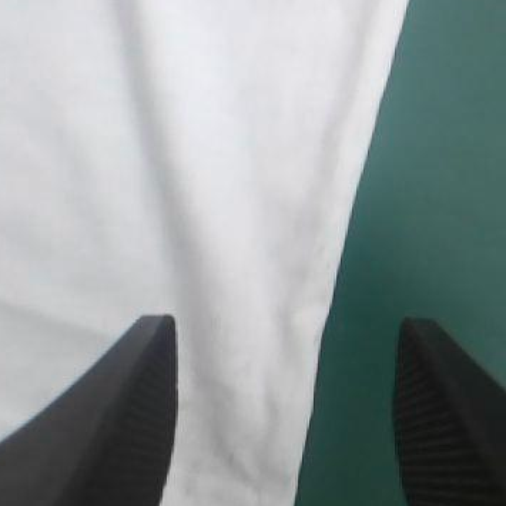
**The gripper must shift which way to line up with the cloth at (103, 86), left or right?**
left

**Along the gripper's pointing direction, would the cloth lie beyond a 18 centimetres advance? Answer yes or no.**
no

